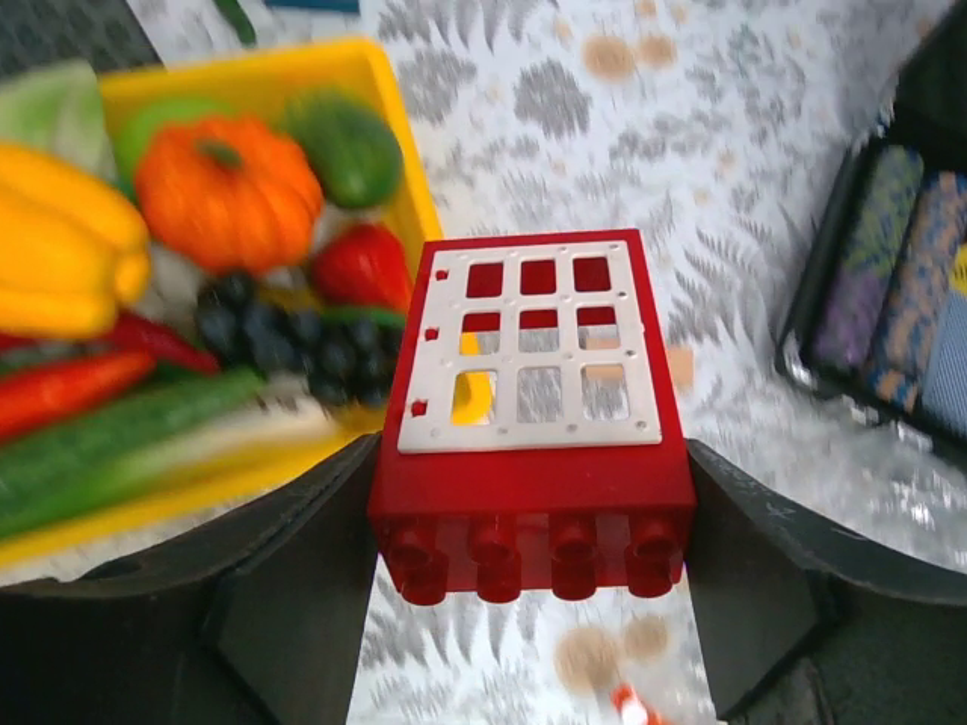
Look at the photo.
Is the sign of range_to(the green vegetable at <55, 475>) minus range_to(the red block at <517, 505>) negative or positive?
positive
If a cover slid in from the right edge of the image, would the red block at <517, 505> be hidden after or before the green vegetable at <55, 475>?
before
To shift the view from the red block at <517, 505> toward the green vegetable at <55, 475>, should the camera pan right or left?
left
